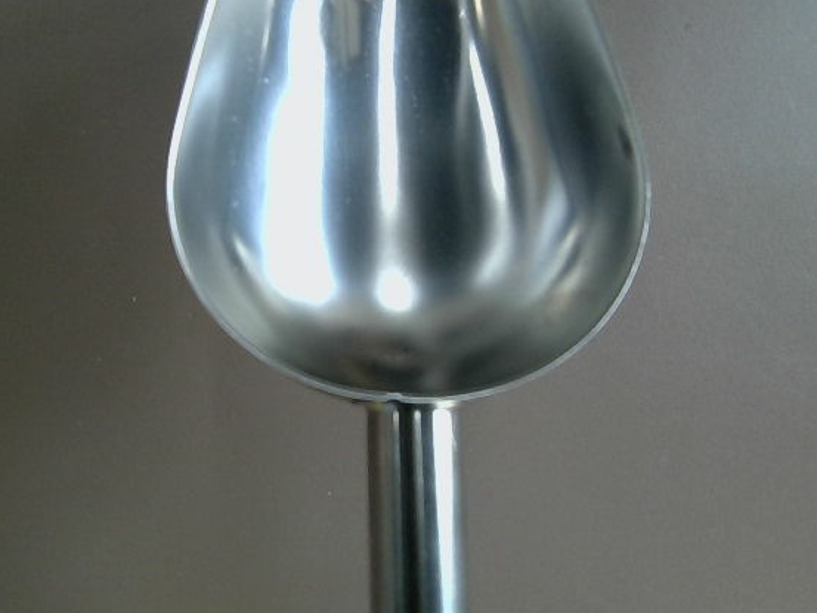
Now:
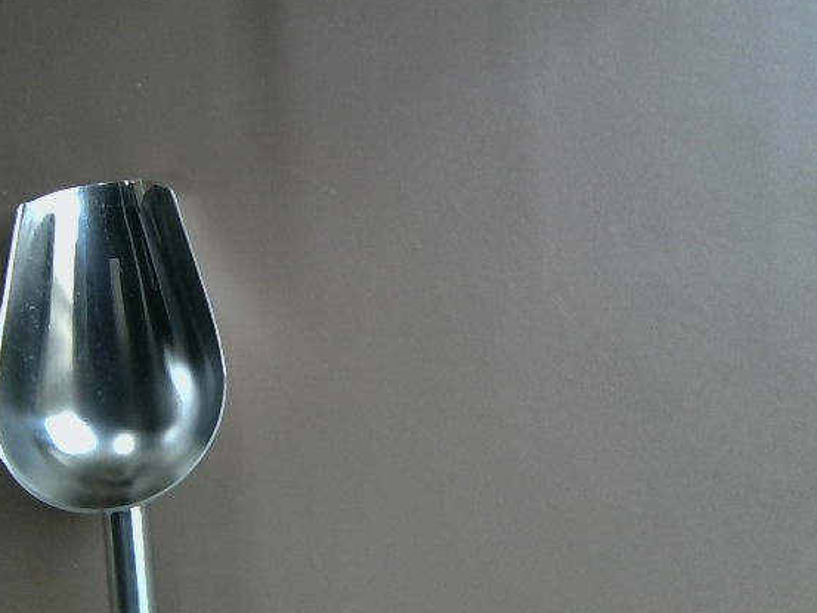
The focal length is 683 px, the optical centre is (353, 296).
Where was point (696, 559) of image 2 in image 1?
out of view
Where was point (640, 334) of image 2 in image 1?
out of view
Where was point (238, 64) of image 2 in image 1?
out of view
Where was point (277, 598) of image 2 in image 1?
[574, 541]
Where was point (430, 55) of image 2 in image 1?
out of view
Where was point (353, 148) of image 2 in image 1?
out of view
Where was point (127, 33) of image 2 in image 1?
out of view
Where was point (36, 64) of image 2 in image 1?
out of view
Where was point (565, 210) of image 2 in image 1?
out of view
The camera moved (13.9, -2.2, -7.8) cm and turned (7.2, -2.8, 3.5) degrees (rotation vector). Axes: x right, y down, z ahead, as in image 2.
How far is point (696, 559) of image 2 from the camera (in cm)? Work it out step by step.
Match in image 1: out of view, so can't triangulate
Depth ≈ 32.6 cm
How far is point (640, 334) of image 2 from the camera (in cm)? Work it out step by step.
Match in image 1: out of view, so can't triangulate
Depth ≈ 32.7 cm
